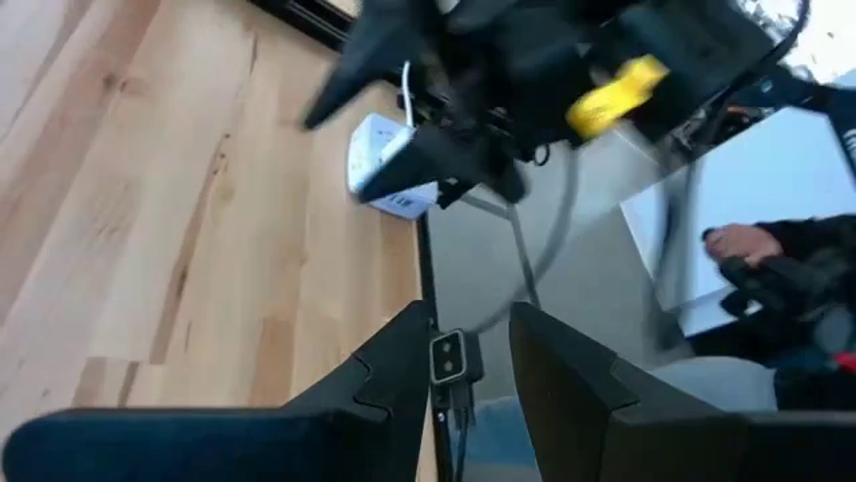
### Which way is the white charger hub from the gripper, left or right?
left

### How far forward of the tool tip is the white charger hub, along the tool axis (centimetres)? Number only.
42.0

